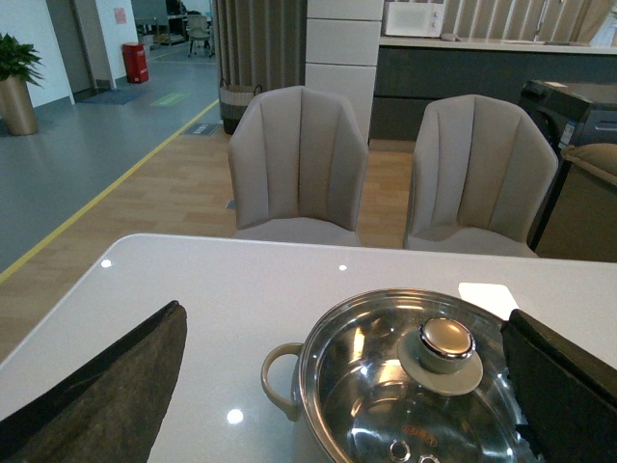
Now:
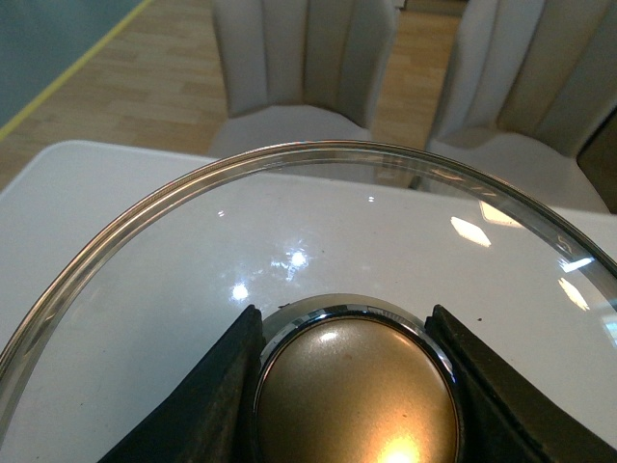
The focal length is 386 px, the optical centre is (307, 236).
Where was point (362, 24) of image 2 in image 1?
[342, 153]
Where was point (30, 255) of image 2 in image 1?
[117, 309]
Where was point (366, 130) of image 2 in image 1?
[353, 233]
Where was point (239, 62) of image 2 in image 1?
[247, 185]
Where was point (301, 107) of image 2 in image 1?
[297, 219]
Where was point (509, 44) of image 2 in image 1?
[454, 161]
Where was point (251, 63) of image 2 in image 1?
[256, 186]
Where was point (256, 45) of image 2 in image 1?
[261, 173]
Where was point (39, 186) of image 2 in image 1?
[116, 265]
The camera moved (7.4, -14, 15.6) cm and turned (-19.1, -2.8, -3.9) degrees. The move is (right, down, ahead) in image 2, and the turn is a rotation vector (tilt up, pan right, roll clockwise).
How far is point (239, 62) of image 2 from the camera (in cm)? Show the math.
Match in image 1: (247, 185)
Lens distortion: small
Corrected for the turn = (247, 185) rotated by (19.1, 2.8, 3.9) degrees = (270, 39)
Disparity in x = 270 − 239 = 31 px
Pixels from centre = 270 − 307 = -37 px
Depth = (focal length × move right − pixels from centre × move ahead) / disparity = (386 × 7.4 − (-37) × 15.6) / 31 = (2856.4 − (-577.2)) / 31 = 3433.6 / 31 = 110.8 cm
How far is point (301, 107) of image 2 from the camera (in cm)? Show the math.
Match in image 1: (297, 219)
Lens distortion: small
Corrected for the turn = (297, 219) rotated by (19.1, 2.8, 3.9) degrees = (322, 83)
Disparity in y = 83 − 107 = -24 px
Pixels from centre = 83 − 236 = -153 px
Depth = (focal length × move down − pixels from centre × move ahead) / disparity = (386 × (-14) − (-153) × 15.6) / (-24) = (-5404 − (-2386.8)) / (-24) = -3017.2 / (-24) = 125.7 cm
